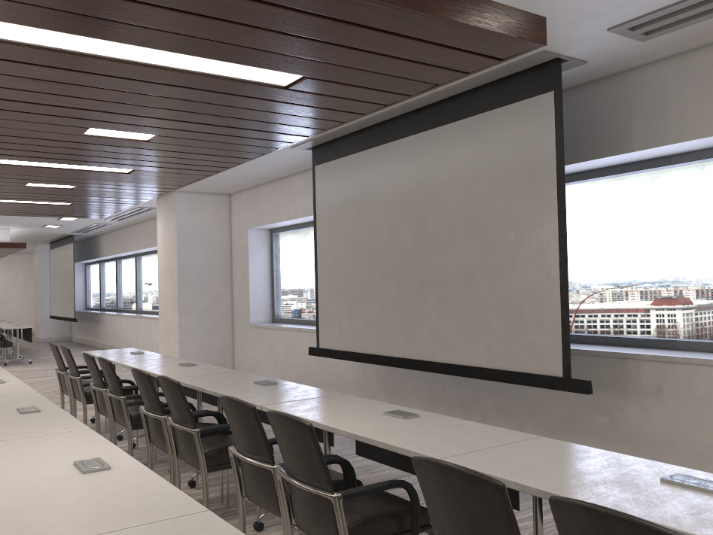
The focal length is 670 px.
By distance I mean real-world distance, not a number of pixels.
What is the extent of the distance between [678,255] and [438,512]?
365cm

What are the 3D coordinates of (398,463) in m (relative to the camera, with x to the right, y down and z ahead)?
(0.23, 1.07, 3.64)

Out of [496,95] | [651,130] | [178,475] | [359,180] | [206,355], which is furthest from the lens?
[206,355]

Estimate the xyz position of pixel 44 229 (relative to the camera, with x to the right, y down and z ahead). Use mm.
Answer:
(-7226, -872, 15483)

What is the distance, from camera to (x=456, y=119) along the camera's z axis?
208 inches

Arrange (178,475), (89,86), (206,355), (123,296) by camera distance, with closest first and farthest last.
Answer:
(89,86) < (178,475) < (206,355) < (123,296)

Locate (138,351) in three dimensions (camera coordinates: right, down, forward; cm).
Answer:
(-242, 93, 742)

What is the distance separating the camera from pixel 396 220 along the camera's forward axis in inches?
233

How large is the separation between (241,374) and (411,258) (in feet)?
5.71

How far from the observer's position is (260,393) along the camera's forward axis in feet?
13.8

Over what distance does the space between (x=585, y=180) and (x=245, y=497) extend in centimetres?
374

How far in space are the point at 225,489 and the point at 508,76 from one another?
11.9 feet

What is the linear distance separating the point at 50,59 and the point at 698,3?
3324mm

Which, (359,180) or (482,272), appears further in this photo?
(359,180)

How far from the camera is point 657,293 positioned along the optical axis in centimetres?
502

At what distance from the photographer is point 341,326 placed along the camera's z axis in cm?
667

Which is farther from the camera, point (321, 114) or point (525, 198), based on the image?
point (525, 198)

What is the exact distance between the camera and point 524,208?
4714mm

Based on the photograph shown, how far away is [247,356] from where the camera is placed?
9.98 metres

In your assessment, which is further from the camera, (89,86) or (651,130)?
(651,130)

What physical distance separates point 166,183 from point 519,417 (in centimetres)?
386

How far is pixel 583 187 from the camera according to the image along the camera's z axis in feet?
18.2

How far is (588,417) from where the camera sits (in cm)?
503
